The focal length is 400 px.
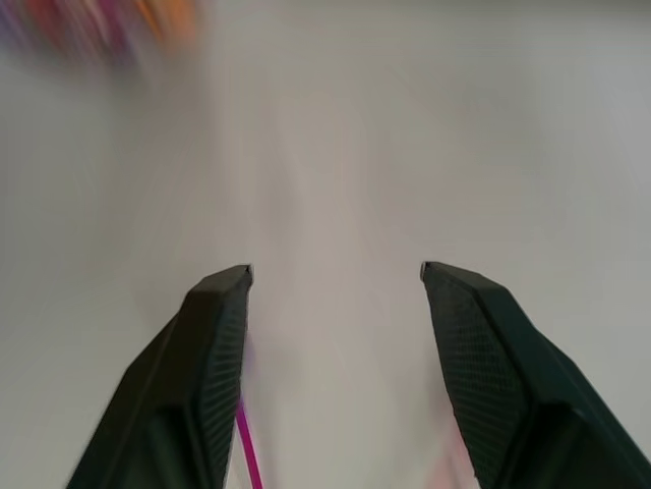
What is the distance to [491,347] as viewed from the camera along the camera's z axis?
0.067 meters

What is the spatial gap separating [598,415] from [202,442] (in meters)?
0.061

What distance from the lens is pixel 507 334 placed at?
66 mm

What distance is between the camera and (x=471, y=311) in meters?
0.075

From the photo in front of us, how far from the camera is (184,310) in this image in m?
0.073

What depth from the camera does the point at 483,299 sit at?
0.073 m

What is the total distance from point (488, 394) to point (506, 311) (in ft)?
0.048

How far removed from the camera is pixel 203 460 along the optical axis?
65mm

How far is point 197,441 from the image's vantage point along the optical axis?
6.3 centimetres

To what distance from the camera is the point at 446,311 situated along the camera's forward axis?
89 mm

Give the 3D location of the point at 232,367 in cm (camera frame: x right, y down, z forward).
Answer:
(-1.7, 2.4, 7.8)

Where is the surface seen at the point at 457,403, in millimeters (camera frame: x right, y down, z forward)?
(28, 33, 82)

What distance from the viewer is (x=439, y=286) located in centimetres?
9.3

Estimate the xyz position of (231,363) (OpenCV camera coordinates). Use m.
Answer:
(-0.017, 0.023, 0.077)
